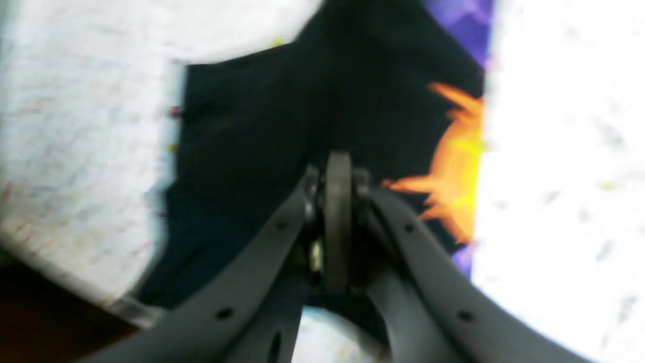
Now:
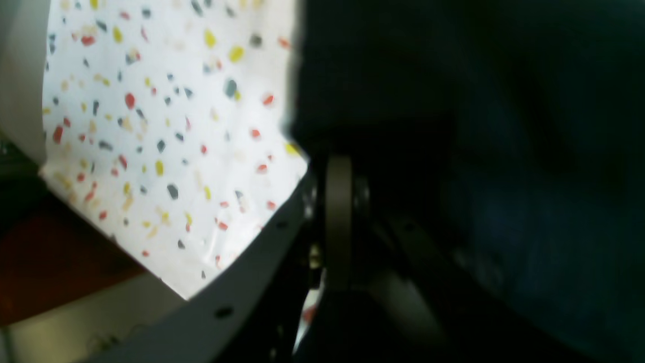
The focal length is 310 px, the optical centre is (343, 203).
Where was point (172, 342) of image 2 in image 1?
on the gripper
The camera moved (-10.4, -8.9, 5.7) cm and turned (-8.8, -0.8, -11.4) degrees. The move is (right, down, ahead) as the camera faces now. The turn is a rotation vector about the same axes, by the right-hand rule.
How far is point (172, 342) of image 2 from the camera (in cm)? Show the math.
Same point in image 1: it moves with the camera, so can't triangulate
Depth ≈ 5.0 cm
